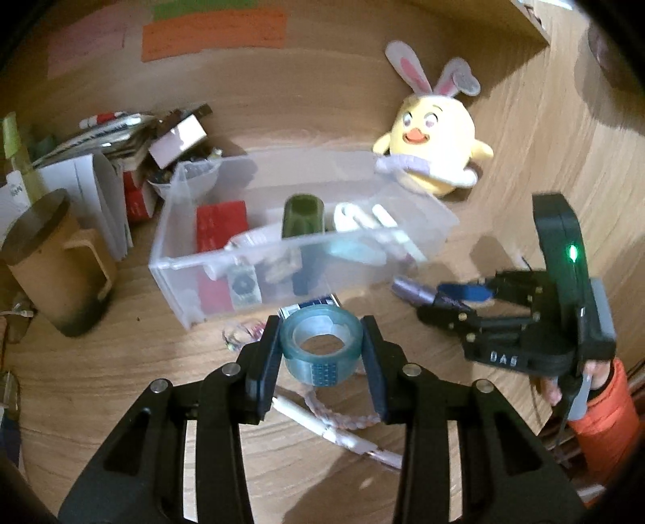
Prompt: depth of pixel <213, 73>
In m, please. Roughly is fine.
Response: Approx. 0.25 m.

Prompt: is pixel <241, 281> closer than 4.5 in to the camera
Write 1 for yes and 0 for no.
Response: 0

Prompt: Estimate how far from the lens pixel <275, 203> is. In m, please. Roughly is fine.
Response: Approx. 0.31 m.

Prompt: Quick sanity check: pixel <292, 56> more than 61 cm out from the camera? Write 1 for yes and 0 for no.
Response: 0

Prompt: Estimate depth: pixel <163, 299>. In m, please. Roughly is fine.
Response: Approx. 0.20 m.

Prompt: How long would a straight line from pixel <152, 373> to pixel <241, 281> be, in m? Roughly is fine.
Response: Approx. 0.11 m.

